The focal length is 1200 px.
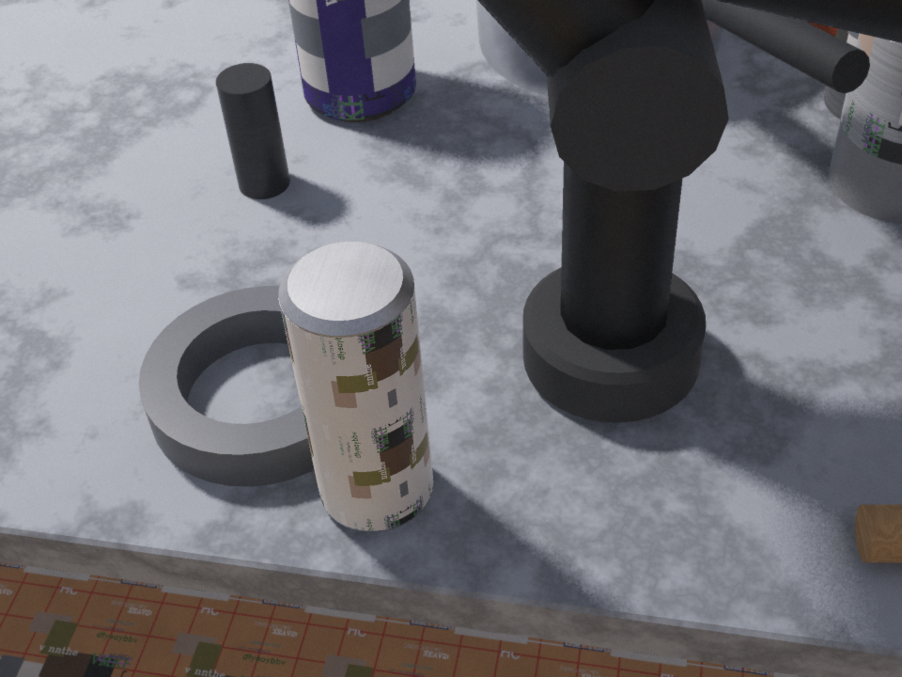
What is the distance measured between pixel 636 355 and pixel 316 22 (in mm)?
298

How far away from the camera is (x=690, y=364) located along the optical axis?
0.57 metres

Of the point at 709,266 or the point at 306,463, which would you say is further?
the point at 709,266

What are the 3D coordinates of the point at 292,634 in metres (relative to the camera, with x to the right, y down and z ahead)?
(-0.163, 0.305, 1.240)

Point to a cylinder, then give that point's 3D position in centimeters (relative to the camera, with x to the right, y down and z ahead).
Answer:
(254, 130), at (-11.2, -11.8, 68.2)

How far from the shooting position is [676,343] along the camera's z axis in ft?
1.87

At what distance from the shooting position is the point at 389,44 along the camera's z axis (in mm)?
731

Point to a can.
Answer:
(360, 382)

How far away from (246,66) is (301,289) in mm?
264

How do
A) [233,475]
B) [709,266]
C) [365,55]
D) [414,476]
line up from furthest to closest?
[365,55]
[709,266]
[233,475]
[414,476]

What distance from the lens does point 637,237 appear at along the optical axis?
1.703 ft

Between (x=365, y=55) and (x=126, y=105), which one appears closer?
(x=365, y=55)

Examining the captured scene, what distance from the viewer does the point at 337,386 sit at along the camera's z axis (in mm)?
471

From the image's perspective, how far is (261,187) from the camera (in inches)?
27.97

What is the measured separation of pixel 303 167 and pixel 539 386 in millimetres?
237

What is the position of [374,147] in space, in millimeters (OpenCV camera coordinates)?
(-48, -119, 748)

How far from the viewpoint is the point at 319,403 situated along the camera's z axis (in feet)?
1.59

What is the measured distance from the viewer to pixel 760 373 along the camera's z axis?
1.971ft

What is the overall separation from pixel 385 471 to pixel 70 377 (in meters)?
0.21
